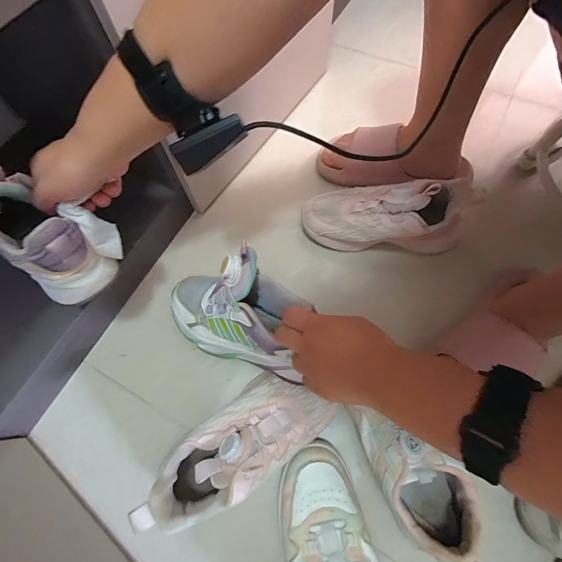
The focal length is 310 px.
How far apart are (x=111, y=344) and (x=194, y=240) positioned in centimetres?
20.4

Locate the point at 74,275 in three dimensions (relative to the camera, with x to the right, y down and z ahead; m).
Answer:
(-0.222, -0.006, 0.333)

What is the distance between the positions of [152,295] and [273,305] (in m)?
0.207

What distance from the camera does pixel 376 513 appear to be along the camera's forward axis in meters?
0.413

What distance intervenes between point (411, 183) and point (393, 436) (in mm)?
338

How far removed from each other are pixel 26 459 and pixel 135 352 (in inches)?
19.05

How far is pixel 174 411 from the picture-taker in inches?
16.36

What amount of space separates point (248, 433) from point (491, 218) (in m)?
0.492

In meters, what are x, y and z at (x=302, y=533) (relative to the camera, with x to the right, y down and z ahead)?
(0.023, 0.263, 0.322)

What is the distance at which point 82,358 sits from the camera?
1.471 feet

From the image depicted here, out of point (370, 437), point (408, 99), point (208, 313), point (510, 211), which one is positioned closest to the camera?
point (370, 437)

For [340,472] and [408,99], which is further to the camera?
[408,99]

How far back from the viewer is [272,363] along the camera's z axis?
1.208 ft

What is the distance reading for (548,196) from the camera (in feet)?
1.570

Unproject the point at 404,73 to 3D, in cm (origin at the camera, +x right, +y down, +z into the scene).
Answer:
(25.7, -43.1, 64.3)

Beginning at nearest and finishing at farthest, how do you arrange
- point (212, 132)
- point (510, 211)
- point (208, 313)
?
point (212, 132)
point (208, 313)
point (510, 211)

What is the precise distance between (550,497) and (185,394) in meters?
0.383

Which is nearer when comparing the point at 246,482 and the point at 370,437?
the point at 246,482

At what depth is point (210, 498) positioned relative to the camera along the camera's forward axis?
12.67 inches

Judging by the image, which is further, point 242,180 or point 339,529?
point 242,180

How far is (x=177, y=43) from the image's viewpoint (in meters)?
0.225

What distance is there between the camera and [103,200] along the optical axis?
1.151 feet

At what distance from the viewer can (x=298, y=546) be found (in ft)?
1.033
